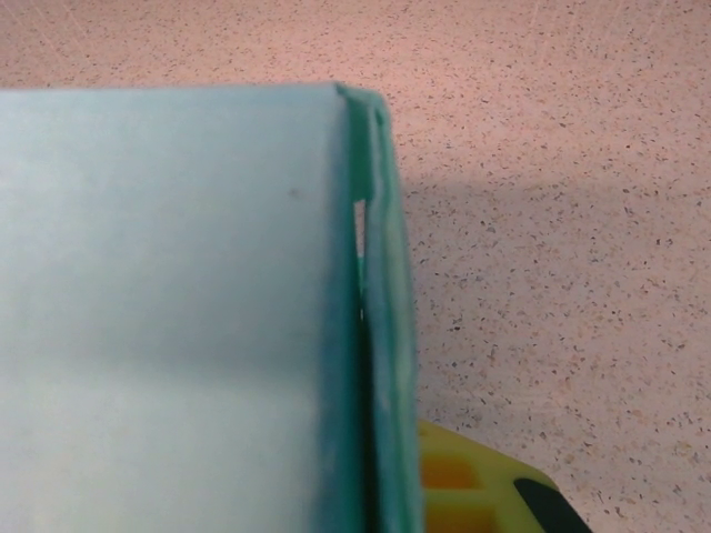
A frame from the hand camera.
Give the depth of the spot at pixel <404, 89> relative to the camera. Measure in mm. The camera sees the spot at pixel <404, 89> at a depth of 337 millimeters.
What is the depth value of the spot at pixel <213, 34>? Measure in mm. Along the camera's viewing axis, the spot at pixel <213, 34> is 401 millimeters out.
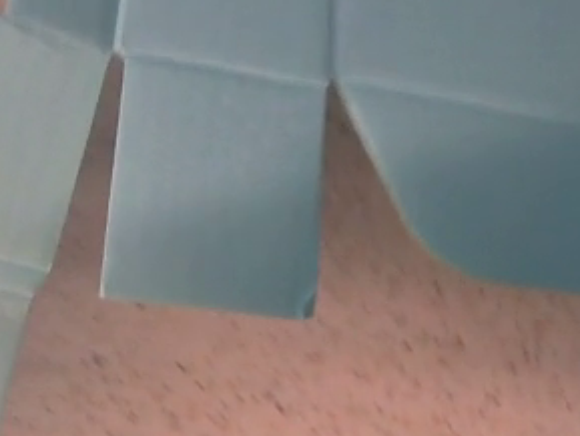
Give the depth of the spot at pixel <542, 370> relative to the camera. Measure in mm. The camera sees the spot at pixel <542, 370> at a depth of 211 millimeters.
What is the depth value of the spot at pixel <388, 342>? Measure in mm. Along the camera's viewing axis, the spot at pixel <388, 342> is 238 millimeters out.
